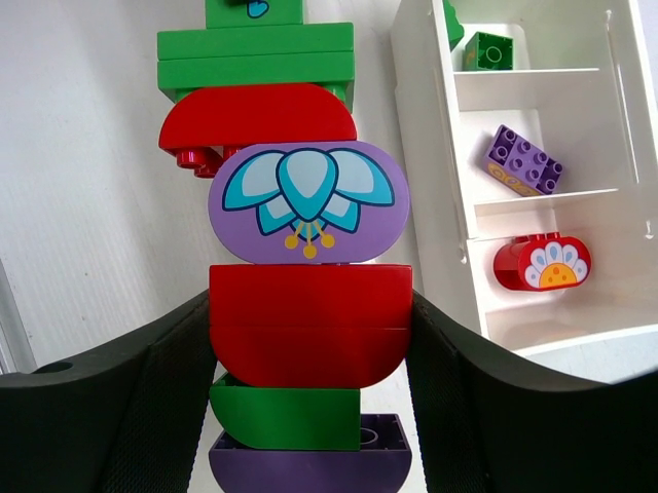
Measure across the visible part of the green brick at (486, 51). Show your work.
Physical span: about 3.9 cm
Edge pixels: (463, 51), (512, 51)
Apparent span = 512 - 463 = 49 px
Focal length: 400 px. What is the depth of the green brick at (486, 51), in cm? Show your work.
Depth = focal length * physical span / apparent span = 400 * 3.9 / 49 = 31.8 cm
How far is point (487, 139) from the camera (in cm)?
33.0
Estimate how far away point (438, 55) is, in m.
0.236
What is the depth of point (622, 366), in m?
0.341
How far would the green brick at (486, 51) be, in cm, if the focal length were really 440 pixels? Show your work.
Depth = focal length * physical span / apparent span = 440 * 3.9 / 49 = 35.0 cm
